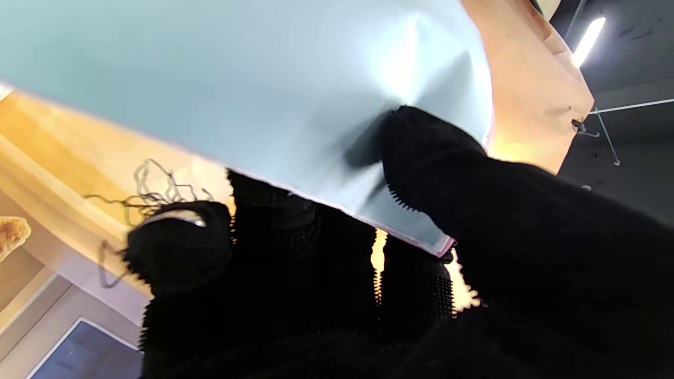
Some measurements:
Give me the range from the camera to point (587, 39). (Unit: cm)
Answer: about 332 cm
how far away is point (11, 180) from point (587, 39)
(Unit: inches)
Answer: about 189 in
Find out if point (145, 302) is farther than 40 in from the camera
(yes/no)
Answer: no
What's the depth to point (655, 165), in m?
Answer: about 2.56 m
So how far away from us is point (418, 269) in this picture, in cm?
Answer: about 11 cm
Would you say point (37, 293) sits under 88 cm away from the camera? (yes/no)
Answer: yes
